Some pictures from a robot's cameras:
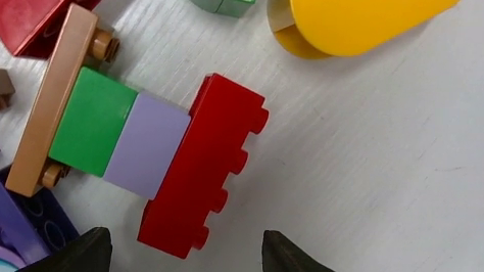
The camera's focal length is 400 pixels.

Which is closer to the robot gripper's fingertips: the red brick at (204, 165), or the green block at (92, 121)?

the red brick

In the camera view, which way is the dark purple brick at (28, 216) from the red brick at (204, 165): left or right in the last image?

left

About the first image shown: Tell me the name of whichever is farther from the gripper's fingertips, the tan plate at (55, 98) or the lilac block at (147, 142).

the tan plate

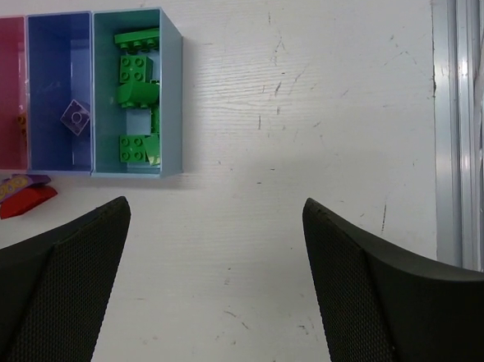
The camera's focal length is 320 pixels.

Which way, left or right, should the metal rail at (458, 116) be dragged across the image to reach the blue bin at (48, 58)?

left

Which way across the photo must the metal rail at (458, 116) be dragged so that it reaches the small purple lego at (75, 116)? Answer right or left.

left

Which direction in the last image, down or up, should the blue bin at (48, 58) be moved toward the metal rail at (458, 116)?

down

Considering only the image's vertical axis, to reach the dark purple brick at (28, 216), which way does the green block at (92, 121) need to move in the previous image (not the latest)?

down

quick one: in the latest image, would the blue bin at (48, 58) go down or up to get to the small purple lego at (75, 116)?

down

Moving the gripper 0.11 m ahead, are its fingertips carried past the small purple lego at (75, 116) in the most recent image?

no

